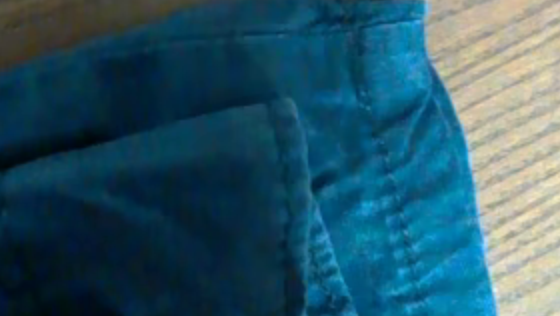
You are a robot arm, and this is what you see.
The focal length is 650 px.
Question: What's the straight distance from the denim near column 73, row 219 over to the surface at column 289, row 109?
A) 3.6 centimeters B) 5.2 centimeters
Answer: A

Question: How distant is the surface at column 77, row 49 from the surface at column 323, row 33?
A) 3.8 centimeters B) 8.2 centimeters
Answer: A

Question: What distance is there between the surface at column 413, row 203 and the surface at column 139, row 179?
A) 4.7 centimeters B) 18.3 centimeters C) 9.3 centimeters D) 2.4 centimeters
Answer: A

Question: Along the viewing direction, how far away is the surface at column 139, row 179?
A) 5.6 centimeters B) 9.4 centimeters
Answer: B

